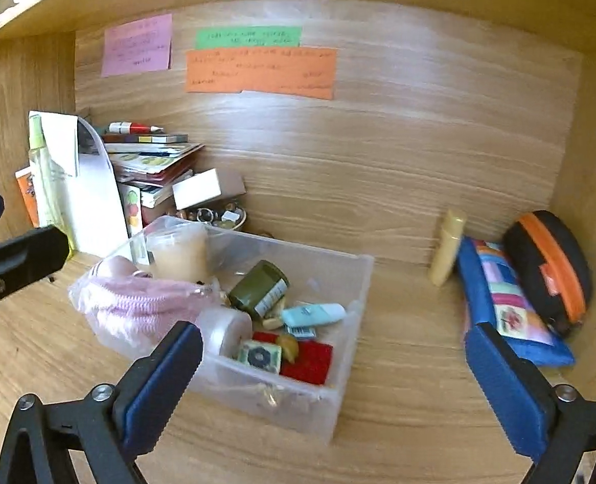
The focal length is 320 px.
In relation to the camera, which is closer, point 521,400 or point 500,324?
point 521,400

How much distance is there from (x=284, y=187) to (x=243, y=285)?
0.564 ft

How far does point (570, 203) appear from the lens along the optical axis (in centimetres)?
27.9

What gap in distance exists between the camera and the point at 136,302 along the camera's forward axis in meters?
0.186

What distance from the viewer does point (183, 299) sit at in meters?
0.225

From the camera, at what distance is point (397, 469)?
0.188 metres

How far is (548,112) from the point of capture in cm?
27.9

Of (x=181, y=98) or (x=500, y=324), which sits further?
(x=181, y=98)

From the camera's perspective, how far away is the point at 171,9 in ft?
1.091

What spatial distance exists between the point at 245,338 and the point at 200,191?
0.657 feet

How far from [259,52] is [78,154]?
271 millimetres

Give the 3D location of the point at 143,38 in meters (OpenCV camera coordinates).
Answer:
(-0.243, -0.301, 0.361)

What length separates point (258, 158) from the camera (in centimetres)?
41.8

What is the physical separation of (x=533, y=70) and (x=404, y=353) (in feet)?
1.221

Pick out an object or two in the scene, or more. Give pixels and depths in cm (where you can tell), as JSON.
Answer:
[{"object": "clear bin", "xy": [338, 389]}, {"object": "wooden desk", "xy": [389, 460], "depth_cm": 19.6}]

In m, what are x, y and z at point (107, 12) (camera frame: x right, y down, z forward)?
(-0.302, -0.339, 0.315)

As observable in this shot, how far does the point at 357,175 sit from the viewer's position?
396 millimetres

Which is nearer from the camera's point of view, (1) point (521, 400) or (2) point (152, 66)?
(1) point (521, 400)
